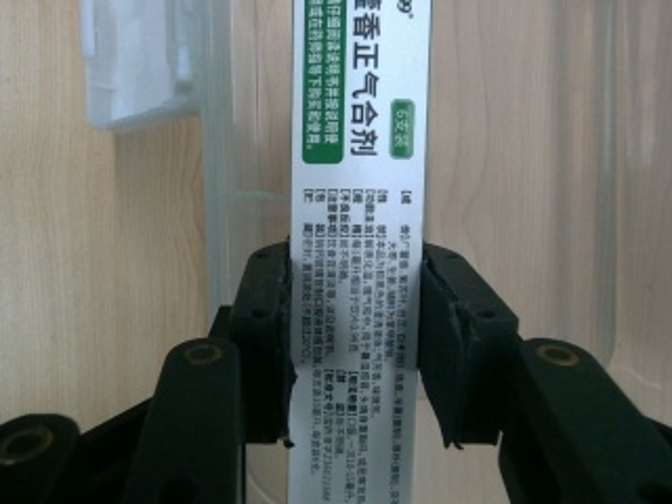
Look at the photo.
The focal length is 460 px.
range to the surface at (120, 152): 8.2 inches.
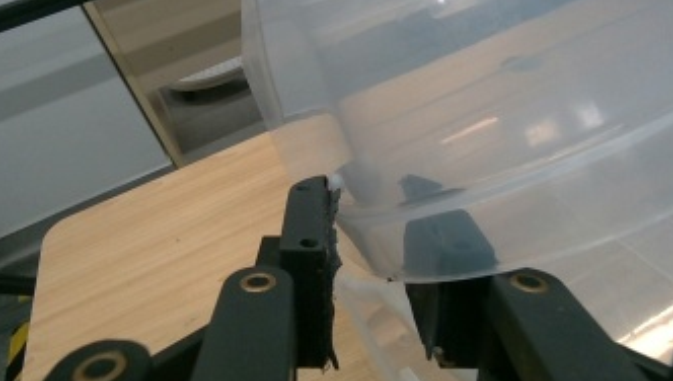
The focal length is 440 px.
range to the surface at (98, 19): 47.0 inches.
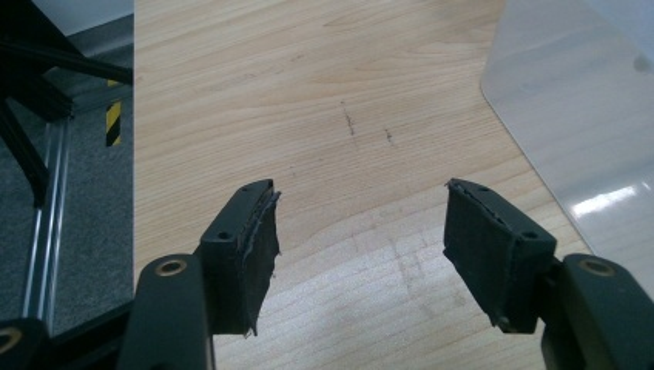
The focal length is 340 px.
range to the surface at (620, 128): 5.0 inches.
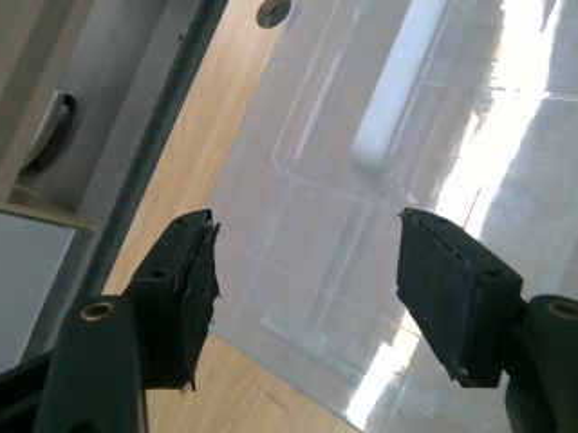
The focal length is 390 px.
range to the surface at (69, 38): 49.6 inches.
